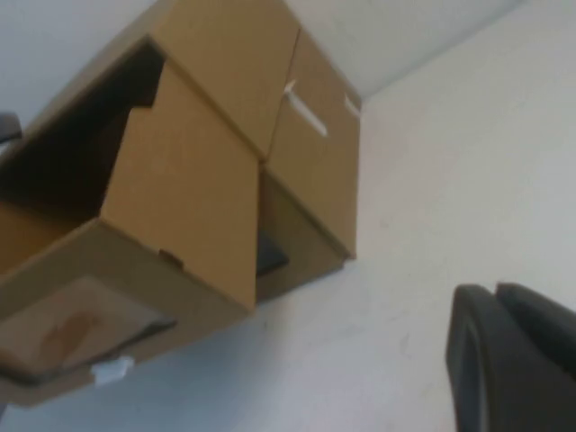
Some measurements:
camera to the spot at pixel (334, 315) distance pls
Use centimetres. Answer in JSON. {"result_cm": 50.0}
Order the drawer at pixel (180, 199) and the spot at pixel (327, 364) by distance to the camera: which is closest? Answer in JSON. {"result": "drawer at pixel (180, 199)"}
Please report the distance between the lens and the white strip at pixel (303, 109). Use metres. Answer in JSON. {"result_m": 0.591}
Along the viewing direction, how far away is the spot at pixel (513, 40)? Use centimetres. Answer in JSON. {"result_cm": 62.8}
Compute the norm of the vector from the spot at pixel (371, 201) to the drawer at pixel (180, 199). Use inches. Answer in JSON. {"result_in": 11.2}
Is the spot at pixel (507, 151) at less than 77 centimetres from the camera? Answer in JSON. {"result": true}
